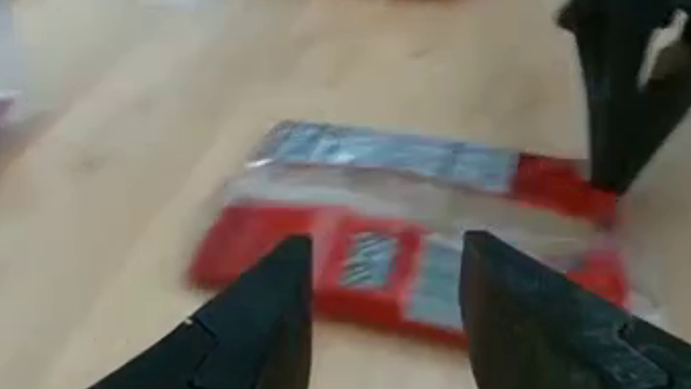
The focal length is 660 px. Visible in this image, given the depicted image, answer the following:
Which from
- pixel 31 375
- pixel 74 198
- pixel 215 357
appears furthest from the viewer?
pixel 74 198

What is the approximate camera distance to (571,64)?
35.3 centimetres

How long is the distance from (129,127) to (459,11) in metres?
0.209

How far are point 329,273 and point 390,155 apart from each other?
7.2 cm

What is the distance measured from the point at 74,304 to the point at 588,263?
19.8 cm

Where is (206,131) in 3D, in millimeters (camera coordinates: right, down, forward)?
(-71, -33, 336)

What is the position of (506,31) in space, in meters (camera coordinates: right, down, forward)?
(0.093, -0.095, 0.381)

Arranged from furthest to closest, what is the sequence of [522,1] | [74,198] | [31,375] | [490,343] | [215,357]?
[522,1]
[74,198]
[31,375]
[490,343]
[215,357]

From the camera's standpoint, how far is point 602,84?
9.71 inches

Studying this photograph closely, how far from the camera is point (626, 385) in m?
0.061

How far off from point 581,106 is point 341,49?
13.9 centimetres

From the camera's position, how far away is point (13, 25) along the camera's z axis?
1.082ft

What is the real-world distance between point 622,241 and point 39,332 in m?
0.228

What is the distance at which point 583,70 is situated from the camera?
0.848 feet

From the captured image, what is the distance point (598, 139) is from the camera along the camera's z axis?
251mm

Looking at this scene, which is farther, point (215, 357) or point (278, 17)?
point (278, 17)

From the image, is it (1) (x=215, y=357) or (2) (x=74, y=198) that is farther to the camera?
(2) (x=74, y=198)

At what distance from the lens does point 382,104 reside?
339mm

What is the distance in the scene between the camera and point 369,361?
232 mm

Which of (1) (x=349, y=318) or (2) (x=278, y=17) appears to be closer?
(1) (x=349, y=318)

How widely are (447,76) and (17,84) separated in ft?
0.755

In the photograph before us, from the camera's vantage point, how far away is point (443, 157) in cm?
29.2

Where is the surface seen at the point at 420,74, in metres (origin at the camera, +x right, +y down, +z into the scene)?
(0.041, -0.065, 0.357)
